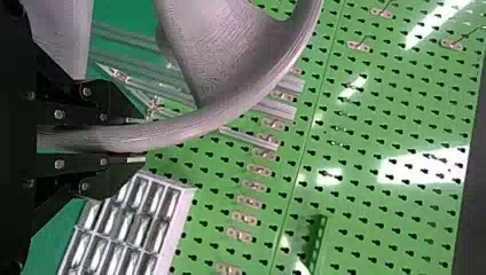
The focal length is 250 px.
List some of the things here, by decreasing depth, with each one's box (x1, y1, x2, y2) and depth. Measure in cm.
- small metal bracket: [370, 8, 394, 19]; 85.6 cm
- small metal bracket: [347, 41, 371, 53]; 83.4 cm
- small metal bracket: [440, 39, 464, 52]; 83.1 cm
- small metal bracket: [269, 89, 297, 103]; 80.3 cm
- small metal bracket: [261, 118, 285, 131]; 78.6 cm
- small metal bracket: [257, 133, 281, 146]; 77.7 cm
- small metal bracket: [251, 148, 277, 162]; 76.7 cm
- metal bar: [219, 127, 279, 151]; 76.1 cm
- small metal bracket: [246, 164, 273, 178]; 75.9 cm
- green perforated pegboard: [94, 0, 486, 275]; 75.6 cm
- small metal bracket: [242, 180, 268, 192]; 75.0 cm
- small metal bracket: [236, 195, 264, 210]; 74.0 cm
- small metal bracket: [232, 211, 258, 226]; 73.3 cm
- small metal bracket: [226, 228, 253, 243]; 72.5 cm
- metal bar: [252, 100, 297, 121]; 35.7 cm

